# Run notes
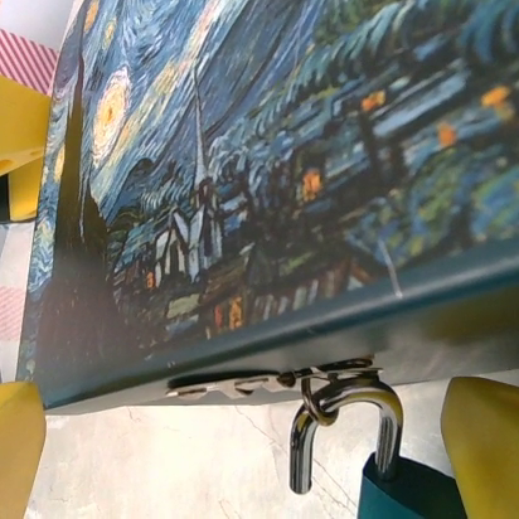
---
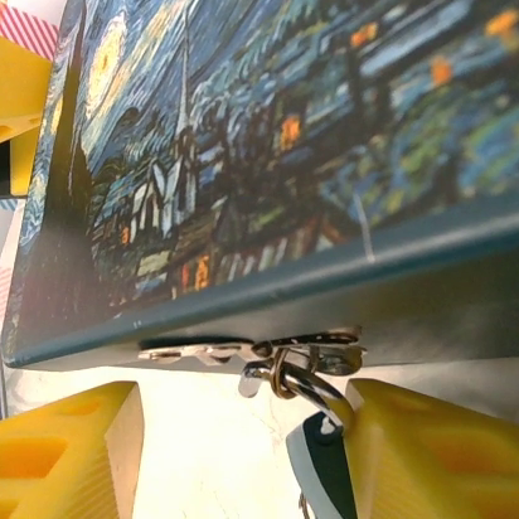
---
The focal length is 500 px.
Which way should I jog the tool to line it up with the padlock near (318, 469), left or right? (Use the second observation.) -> right
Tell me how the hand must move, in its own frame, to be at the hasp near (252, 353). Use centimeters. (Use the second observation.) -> 0.1 to the right, 2.6 up, 1.6 back
